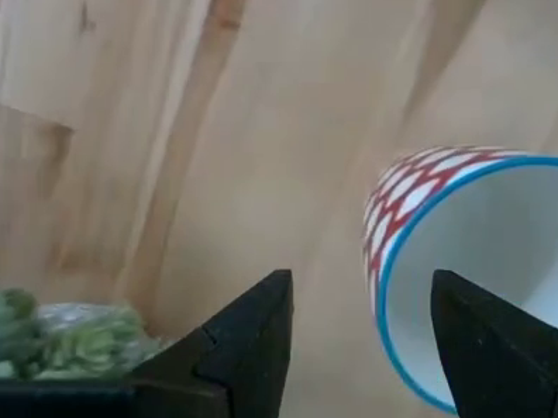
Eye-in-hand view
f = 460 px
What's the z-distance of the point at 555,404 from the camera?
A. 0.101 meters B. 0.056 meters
B.
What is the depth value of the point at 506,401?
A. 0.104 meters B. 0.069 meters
B.
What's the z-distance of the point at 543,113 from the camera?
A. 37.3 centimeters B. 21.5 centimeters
B.
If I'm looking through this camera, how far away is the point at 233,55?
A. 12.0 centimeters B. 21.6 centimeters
B.
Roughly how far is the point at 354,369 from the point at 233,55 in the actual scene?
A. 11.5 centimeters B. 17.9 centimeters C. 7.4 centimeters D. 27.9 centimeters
B.
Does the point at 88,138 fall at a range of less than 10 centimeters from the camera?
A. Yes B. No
B.
